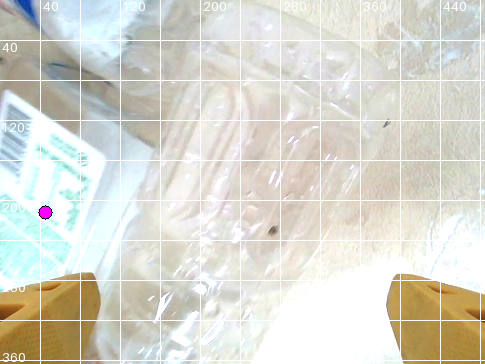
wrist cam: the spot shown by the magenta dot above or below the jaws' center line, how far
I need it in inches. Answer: 0.3 inches up
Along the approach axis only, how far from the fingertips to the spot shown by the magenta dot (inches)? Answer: 1.2 inches
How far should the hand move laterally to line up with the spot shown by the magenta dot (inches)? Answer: 3.1 inches left
